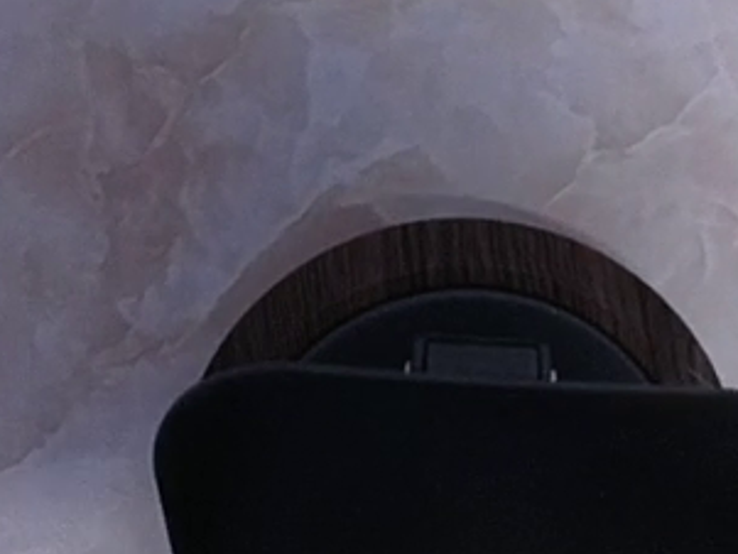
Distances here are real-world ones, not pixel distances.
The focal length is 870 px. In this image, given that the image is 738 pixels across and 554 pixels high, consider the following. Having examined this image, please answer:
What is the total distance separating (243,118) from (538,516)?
0.295 ft

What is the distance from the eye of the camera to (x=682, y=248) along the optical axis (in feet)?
0.47

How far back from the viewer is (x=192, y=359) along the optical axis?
0.474ft

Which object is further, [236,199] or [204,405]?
[236,199]

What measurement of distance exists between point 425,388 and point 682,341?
0.08 meters

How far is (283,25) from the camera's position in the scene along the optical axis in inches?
5.72

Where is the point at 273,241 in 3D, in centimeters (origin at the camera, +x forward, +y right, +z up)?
(14.4, -1.6, 0.6)

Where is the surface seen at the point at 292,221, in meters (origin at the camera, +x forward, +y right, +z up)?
(0.144, -0.013, 0.009)

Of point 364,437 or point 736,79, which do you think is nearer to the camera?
point 364,437

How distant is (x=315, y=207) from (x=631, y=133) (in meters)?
0.06

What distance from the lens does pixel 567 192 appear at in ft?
0.47

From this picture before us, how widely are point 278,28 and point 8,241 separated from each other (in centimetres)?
6.1

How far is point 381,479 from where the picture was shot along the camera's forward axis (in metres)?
0.08

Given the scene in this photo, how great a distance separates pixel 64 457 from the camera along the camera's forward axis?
5.71 inches

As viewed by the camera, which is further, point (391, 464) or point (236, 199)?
point (236, 199)

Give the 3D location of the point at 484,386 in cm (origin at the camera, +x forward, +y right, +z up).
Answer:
(7.3, 1.0, -0.9)

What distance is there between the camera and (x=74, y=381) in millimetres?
145

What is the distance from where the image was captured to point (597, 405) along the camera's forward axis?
0.239 feet

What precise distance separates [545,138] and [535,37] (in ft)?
0.06

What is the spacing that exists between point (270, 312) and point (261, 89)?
3.8 cm

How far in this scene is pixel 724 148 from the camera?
5.58 inches
